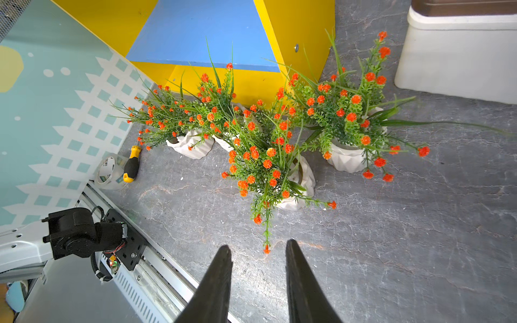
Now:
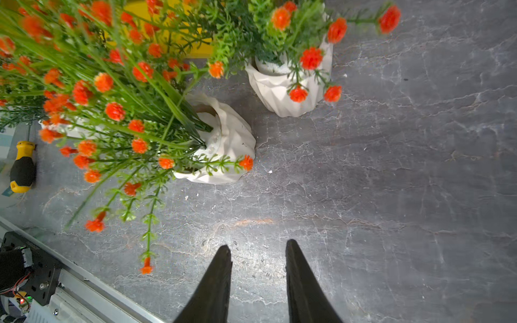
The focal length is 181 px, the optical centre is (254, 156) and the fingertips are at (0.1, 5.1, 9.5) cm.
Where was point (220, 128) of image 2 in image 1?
[299, 173]
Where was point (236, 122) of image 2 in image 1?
[309, 170]
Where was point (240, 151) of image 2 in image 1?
[309, 191]
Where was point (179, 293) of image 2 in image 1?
[239, 286]
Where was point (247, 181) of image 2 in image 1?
[304, 212]
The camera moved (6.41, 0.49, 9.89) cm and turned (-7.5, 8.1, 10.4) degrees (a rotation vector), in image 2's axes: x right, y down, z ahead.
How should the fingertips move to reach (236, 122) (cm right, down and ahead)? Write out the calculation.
Match in image 1: (309, 170)
Lens distortion: small
Without the rotation = (309, 170) rotated by (7.5, -8.1, -10.4) degrees = (282, 139)
Parallax in x = 282 - 236 = 46 px
Pixels from centre = 282 - 254 = 28 px
Depth = (focal length * move right - pixels from centre * move ahead) / parallax = (181 * 6.41 - 28 * 9.89) / 46 = (1160.21 - 276.92) / 46 = 883.29 / 46 = 19.2 cm
Right of the camera ≈ -1.9 cm
Down from the camera ≈ -3.3 cm
From the fingertips = (right, down, depth) - fingertips = (-1.9, -3.3, 19.2) - (0.1, 5.1, 9.5) = (-2.0, -8.4, 9.7) cm
Would closing now pinch that exact spot? no
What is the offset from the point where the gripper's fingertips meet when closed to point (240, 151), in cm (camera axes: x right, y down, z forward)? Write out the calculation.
Match in image 1: (309, 191)
Lens distortion: small
Without the rotation = (309, 191) rotated by (7.5, -8.1, -10.4) degrees = (285, 159)
Parallax in x = 285 - 240 = 45 px
Pixels from centre = 285 - 254 = 31 px
Depth = (focal length * move right - pixels from centre * move ahead) / parallax = (181 * 6.41 - 31 * 9.89) / 45 = (1160.21 - 306.59) / 45 = 853.62 / 45 = 19.0 cm
Right of the camera = (x - centre x) * depth / focal length = (240 - 254) * 19.0 / 181 = -1.5 cm
Down from the camera = (y - centre y) * depth / focal length = (151 - 156) * 19.0 / 181 = -0.5 cm
From the fingertips = (right, down, depth) - fingertips = (-1.5, -0.5, 19.0) - (0.1, 5.1, 9.5) = (-1.6, -5.6, 9.5) cm
Would closing now pinch that exact spot? no
